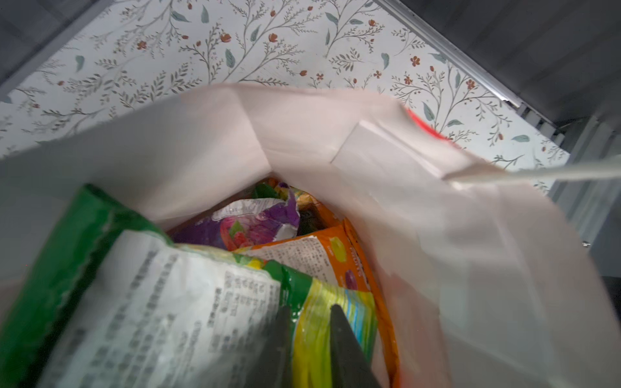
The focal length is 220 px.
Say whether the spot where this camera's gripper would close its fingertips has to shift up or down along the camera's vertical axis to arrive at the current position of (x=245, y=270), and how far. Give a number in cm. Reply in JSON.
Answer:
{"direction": "up", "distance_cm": 2.1}

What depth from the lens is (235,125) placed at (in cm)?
9.4

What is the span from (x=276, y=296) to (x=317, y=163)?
64 millimetres

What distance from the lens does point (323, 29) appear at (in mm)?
351

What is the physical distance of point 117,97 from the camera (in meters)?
0.32

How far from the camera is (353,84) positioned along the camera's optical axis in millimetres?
340

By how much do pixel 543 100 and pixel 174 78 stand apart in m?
0.61

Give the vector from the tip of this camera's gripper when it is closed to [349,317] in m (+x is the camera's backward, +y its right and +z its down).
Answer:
(-0.012, 0.019, 0.007)

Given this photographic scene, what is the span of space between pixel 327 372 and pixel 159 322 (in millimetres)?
61

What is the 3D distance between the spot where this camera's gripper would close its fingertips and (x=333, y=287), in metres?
0.02

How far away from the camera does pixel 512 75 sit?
14.98 inches

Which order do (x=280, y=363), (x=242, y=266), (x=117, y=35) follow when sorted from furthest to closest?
(x=117, y=35) > (x=242, y=266) > (x=280, y=363)

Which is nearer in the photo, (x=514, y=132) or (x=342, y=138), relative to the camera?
(x=342, y=138)

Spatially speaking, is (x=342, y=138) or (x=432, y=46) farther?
(x=432, y=46)

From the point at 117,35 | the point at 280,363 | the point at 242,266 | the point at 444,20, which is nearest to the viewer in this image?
the point at 280,363

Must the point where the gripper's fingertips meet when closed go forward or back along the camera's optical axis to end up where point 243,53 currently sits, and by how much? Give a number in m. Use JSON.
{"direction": "forward", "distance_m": 0.243}

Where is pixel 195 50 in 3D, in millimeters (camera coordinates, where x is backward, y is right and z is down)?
(-335, -178, -206)

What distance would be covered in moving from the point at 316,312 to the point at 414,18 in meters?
0.48

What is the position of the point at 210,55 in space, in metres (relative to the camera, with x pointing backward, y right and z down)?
(-0.335, -0.154, -0.200)

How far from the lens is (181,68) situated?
13.00 inches

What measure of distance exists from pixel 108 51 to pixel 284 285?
44.4 centimetres

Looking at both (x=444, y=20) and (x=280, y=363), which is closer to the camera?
(x=280, y=363)

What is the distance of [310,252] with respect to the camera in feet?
0.42

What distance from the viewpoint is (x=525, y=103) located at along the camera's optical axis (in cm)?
38.3

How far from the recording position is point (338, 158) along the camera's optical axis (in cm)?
10.5

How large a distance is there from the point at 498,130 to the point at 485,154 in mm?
45

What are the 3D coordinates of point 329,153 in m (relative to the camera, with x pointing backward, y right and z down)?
(-0.105, 0.009, -0.018)
